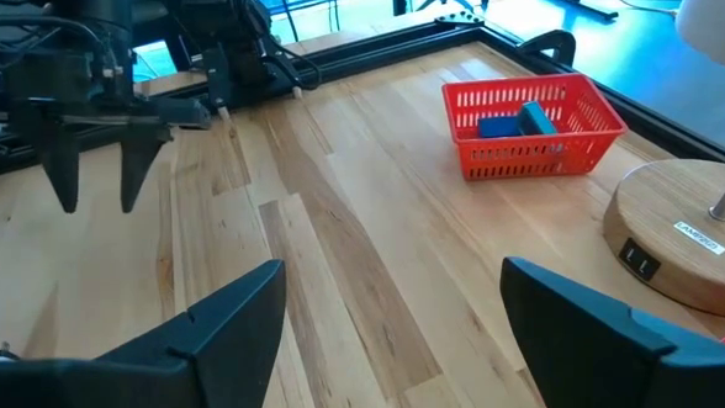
- the point at (439, 79) camera range: 57.1 centimeters
- Euclidean distance the point at (287, 116) to the point at (697, 264): 45.7 centimeters
- camera range to the point at (530, 343): 9.1 centimeters
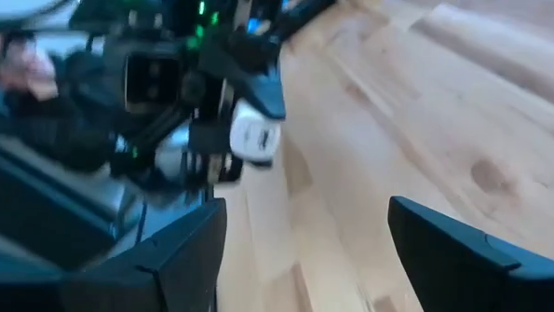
- the point at (70, 132) camera range: 59.1 centimeters
- Euclidean distance the point at (245, 210) to the point at (274, 272): 9.2 centimeters
- camera range to the point at (274, 272): 26.6 centimeters
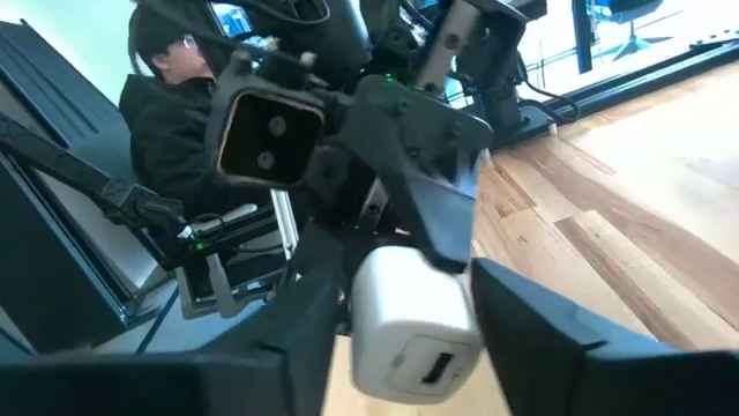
- the point at (402, 120) camera range: 14.4 centimeters
- Euclidean distance the point at (402, 120) to the point at (522, 27): 6.5 centimeters
- camera range to the point at (491, 213): 46.0 centimeters
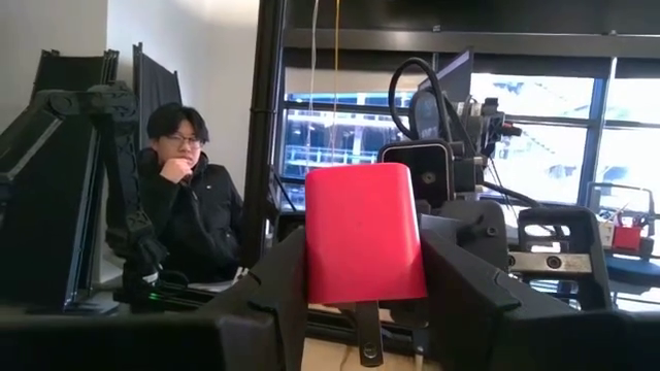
- the point at (618, 111) camera range: 313.5 centimeters
- Euclidean distance the point at (209, 244) to the point at (424, 186): 127.7 centimeters
- camera range to the point at (190, 133): 127.8 centimeters
